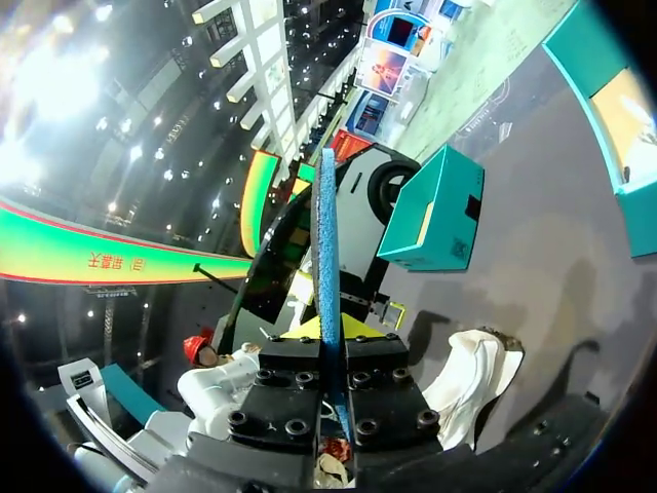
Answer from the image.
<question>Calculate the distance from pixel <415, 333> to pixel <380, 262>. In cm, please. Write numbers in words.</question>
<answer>Two hundred thirty-five centimetres.</answer>
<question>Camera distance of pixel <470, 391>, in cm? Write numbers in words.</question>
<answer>Eighteen centimetres.</answer>
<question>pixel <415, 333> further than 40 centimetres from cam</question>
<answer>Yes.</answer>
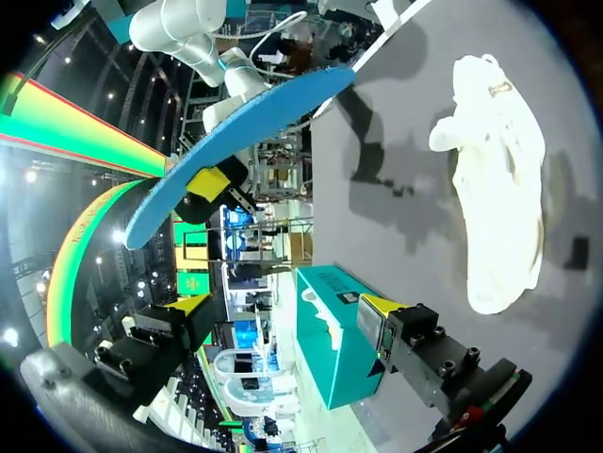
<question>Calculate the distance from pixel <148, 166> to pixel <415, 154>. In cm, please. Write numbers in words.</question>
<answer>Five hundred seventy-three centimetres.</answer>
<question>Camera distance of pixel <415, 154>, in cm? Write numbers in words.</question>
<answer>Thirty centimetres.</answer>
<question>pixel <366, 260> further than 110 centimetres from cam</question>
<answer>No.</answer>
